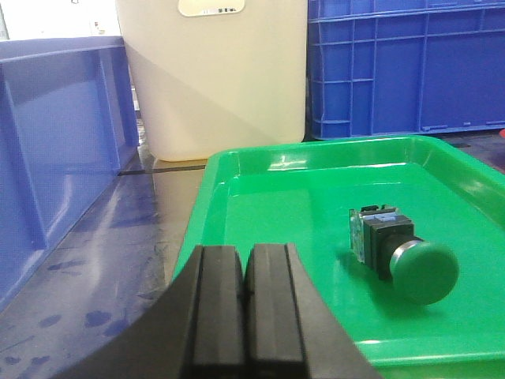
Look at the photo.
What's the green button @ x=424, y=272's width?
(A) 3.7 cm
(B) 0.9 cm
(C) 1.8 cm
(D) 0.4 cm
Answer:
A
